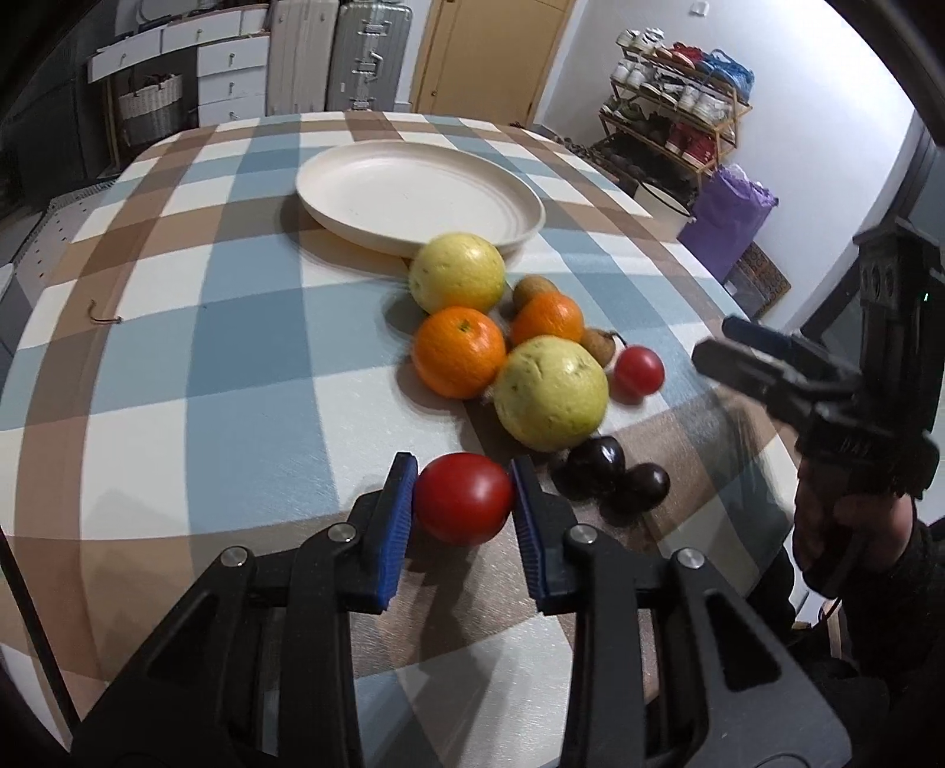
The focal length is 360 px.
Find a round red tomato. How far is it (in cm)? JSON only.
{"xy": [464, 498], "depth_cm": 10.2}
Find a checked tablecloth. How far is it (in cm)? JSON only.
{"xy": [207, 355], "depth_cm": 15.0}
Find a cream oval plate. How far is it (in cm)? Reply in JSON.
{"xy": [414, 195], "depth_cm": 27.8}
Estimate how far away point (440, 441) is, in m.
0.16
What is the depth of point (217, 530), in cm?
10.6
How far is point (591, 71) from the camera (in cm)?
161.1
